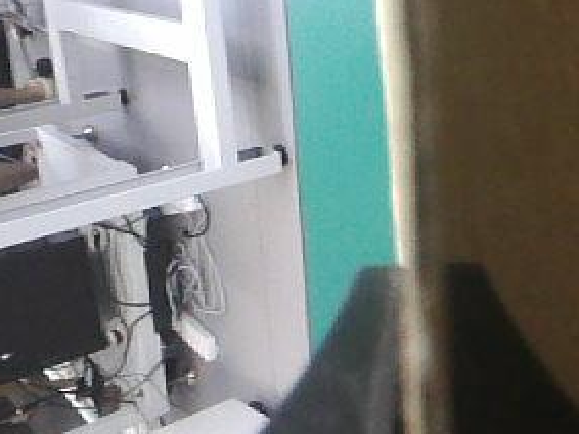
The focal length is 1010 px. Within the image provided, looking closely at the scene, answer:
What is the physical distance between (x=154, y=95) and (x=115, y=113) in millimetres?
377

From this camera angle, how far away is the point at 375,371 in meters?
0.094

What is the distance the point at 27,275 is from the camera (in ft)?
11.104

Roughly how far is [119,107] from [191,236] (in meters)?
0.552

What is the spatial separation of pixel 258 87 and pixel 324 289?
2108mm

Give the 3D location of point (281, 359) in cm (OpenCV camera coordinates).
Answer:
(-1.8, 39.3, 295.2)

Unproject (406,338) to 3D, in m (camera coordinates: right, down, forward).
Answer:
(0.012, 0.012, 0.101)

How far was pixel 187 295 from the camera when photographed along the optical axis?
11.199 ft

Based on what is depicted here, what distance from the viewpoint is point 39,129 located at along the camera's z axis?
3.524m

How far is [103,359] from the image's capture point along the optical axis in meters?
3.788

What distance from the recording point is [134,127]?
3.440m

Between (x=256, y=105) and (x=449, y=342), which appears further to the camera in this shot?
(x=256, y=105)

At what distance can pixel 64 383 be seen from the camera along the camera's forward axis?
405.0cm

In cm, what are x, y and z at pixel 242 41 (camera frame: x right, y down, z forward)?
(-12.6, -45.8, 265.7)

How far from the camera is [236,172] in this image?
2.719 m

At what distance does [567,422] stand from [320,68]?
1.512 feet

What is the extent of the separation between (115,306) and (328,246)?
3.057 meters

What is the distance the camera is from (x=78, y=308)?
3509mm

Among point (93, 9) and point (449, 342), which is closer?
point (449, 342)

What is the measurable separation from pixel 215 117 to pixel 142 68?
69.3 centimetres
